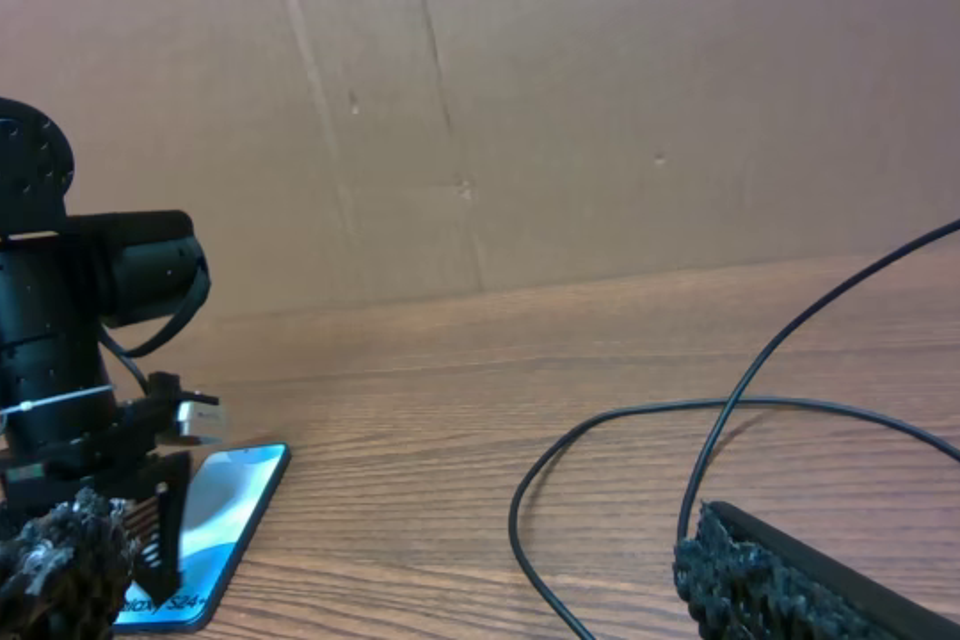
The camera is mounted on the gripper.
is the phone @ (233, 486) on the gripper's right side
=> nope
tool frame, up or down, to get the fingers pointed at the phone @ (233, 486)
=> down
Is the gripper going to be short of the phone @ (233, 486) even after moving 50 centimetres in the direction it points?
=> nope
